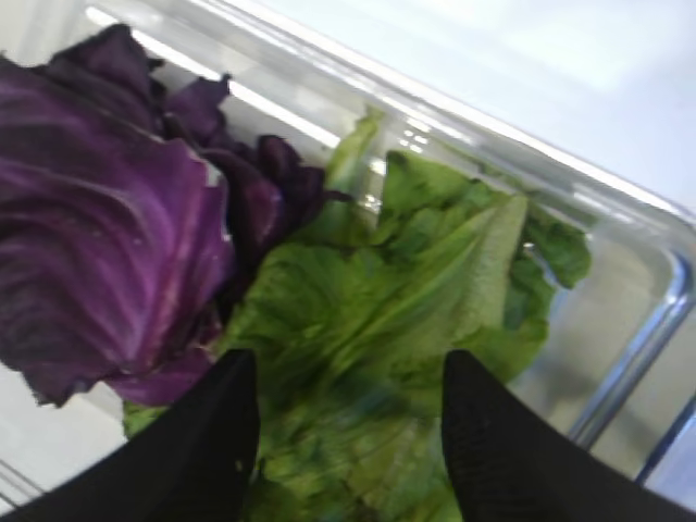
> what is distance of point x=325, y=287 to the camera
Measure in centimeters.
13.9
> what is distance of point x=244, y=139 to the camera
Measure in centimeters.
13.7
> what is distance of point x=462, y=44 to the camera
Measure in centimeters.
14.8
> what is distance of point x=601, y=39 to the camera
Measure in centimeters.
14.2
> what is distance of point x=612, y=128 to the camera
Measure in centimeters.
14.2
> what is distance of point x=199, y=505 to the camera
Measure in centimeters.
8.0
